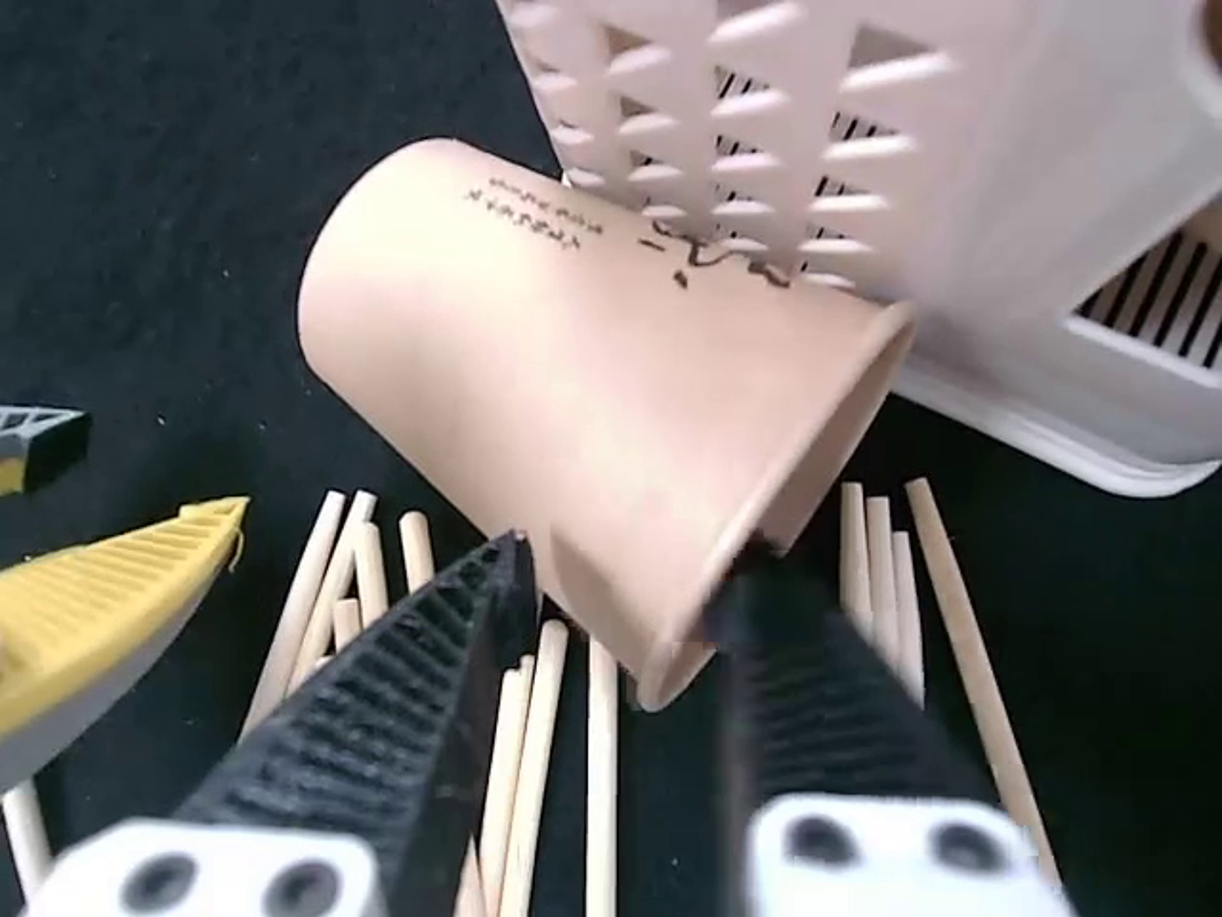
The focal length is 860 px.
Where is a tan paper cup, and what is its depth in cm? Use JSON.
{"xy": [575, 383], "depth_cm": 12.6}
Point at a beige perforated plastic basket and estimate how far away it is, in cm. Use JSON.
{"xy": [955, 172], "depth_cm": 10.6}
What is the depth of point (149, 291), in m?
0.21
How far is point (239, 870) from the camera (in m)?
0.07
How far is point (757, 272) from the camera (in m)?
0.13
